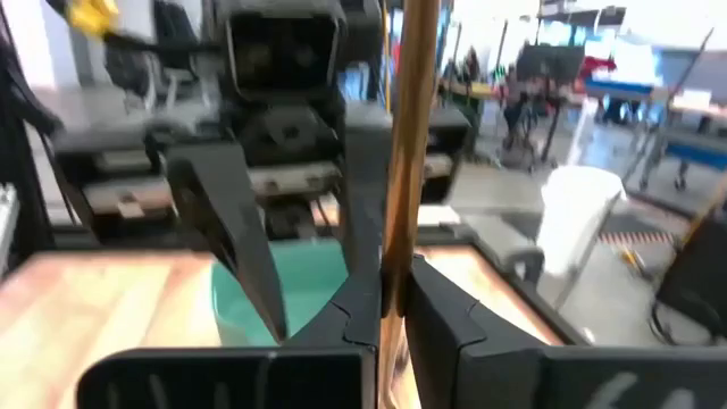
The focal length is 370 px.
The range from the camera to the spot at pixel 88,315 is 0.44 m.
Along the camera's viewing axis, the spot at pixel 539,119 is 4.54 m out.
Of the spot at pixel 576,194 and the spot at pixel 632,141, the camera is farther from the spot at pixel 632,141.
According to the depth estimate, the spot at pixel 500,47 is 4.55 m from the camera.
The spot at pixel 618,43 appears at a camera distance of 4.40 m.
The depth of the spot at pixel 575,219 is 2.09 m.
